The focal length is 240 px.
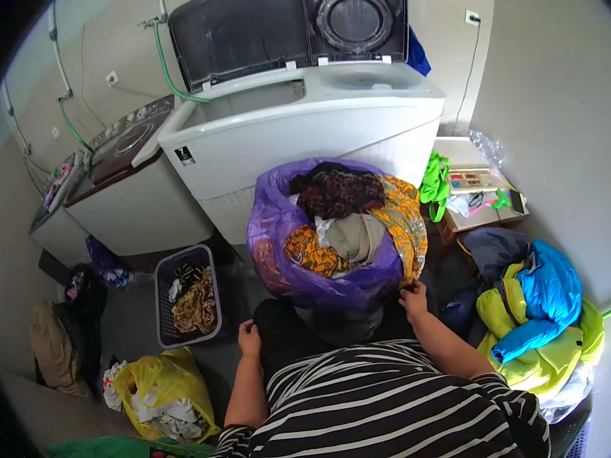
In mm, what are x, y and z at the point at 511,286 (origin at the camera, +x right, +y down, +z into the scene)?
(715, 202, 570)

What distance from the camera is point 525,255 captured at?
714 mm

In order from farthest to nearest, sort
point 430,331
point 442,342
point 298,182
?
point 298,182 > point 430,331 > point 442,342

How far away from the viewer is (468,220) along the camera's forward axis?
0.83 metres

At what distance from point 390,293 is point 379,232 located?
27.0cm

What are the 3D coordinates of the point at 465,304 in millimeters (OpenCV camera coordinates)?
(646, 311, 762)

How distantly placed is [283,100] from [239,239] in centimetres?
74.6

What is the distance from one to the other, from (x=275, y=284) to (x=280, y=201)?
9.60 inches

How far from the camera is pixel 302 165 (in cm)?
67.8

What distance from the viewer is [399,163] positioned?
778mm

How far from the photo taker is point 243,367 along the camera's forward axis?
18.56 inches

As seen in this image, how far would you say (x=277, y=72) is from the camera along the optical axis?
2.757 feet

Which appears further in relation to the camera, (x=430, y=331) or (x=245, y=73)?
(x=245, y=73)

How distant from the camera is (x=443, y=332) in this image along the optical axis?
0.41 metres

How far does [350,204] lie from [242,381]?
50.5cm

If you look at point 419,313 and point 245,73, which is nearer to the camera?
point 419,313

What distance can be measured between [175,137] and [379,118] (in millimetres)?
650

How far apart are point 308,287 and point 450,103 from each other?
135.2 centimetres

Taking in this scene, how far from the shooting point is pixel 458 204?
87.2 cm

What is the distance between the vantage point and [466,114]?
1153mm

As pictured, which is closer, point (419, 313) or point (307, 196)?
point (419, 313)

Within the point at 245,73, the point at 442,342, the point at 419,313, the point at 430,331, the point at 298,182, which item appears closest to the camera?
the point at 442,342

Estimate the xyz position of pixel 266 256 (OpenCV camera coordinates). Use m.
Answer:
(-0.113, 0.078, 0.663)
